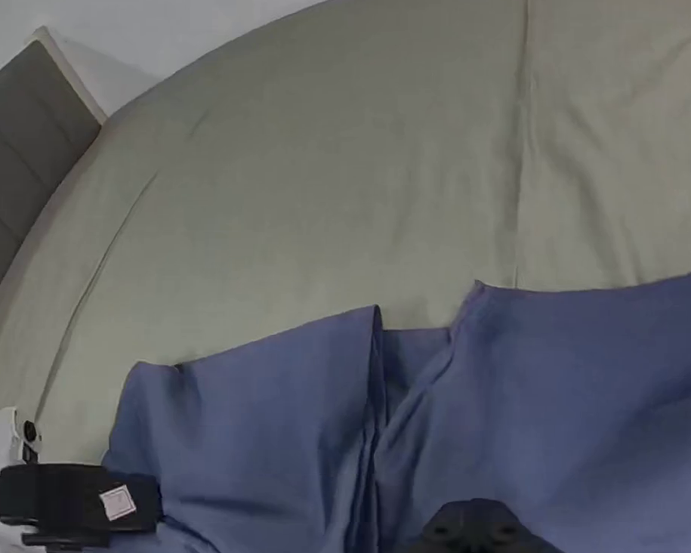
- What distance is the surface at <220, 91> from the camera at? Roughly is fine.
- Looks like 71 cm.
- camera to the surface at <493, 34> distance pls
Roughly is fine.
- Close to 46 cm.
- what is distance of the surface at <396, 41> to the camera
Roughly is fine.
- Roughly 55 cm.
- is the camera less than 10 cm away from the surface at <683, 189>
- No
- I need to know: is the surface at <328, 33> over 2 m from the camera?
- No
